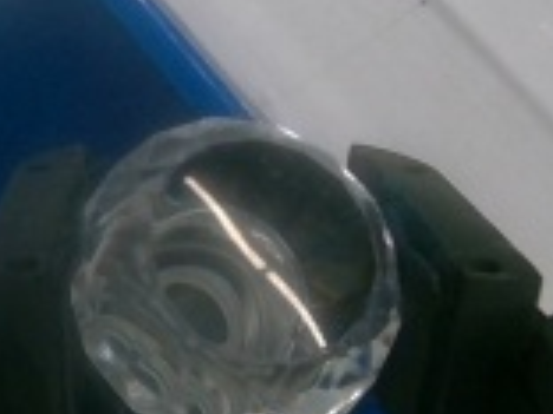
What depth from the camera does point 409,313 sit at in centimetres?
8.7

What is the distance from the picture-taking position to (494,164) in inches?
7.61

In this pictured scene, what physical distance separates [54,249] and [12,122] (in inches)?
2.77

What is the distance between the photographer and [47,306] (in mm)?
75

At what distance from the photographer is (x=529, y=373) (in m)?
0.078

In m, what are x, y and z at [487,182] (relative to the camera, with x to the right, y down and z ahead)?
(0.048, -0.006, 0.191)

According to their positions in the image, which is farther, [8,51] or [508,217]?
[508,217]

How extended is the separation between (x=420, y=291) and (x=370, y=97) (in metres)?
0.110

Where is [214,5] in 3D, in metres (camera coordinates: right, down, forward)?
(-0.015, -0.049, 0.184)

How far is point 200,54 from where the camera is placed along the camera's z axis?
0.158m

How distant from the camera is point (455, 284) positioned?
0.081m

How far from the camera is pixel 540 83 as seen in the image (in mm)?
208

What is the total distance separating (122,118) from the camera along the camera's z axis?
0.488 ft
